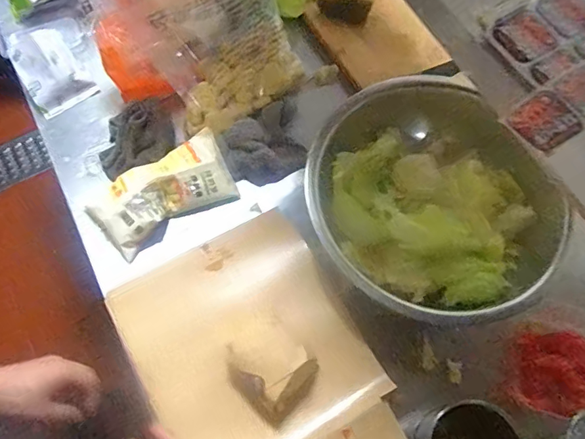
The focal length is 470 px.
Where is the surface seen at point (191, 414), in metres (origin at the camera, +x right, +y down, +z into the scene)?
(-0.148, 0.284, 0.677)

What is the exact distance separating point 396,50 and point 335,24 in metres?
0.131

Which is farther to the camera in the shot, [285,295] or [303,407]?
[285,295]

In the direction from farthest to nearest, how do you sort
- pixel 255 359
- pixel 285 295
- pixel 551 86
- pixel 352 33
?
1. pixel 352 33
2. pixel 285 295
3. pixel 255 359
4. pixel 551 86

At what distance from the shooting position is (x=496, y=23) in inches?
16.30

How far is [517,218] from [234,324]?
46.8 cm

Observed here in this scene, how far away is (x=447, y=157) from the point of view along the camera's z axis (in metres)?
0.795

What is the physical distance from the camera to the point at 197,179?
29.80 inches

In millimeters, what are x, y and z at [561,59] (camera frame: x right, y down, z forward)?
(222, -132, 403)

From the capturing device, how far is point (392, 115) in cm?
81.1

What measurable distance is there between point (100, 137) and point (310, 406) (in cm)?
56.6

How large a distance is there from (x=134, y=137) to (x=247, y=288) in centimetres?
32.5

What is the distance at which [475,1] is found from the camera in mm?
444

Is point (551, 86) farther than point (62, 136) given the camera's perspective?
No

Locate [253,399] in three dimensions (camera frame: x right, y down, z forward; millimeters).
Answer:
(-52, 240, 624)

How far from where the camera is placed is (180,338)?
28.20 inches

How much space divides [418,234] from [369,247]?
74 millimetres

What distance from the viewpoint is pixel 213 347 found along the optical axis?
0.717 meters

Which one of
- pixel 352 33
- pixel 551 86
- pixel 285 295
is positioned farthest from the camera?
pixel 352 33

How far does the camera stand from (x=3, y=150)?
1703 mm

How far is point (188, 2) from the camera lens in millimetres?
728

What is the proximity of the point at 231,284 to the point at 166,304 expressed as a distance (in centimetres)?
10.5

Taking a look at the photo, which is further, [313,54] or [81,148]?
[313,54]
